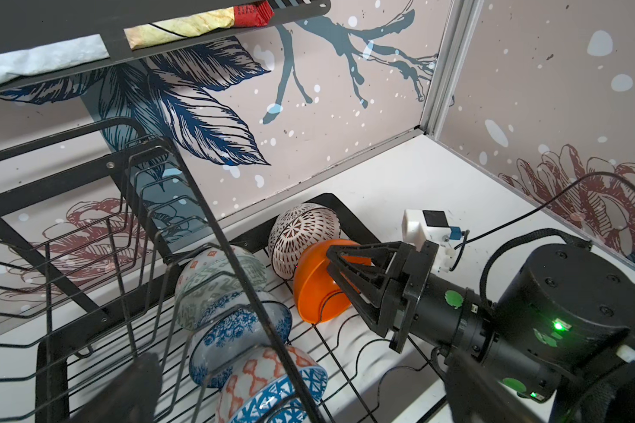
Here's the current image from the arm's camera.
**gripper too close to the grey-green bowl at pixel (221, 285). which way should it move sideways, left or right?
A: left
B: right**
B: right

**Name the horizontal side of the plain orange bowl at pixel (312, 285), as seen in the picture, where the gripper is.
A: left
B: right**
A: left

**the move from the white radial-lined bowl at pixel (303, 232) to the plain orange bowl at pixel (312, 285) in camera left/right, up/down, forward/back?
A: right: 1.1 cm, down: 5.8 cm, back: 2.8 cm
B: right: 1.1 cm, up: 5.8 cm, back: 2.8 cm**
A: right: 1.1 cm, down: 5.8 cm, back: 2.8 cm

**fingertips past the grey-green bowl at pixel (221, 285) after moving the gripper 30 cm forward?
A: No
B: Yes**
B: Yes

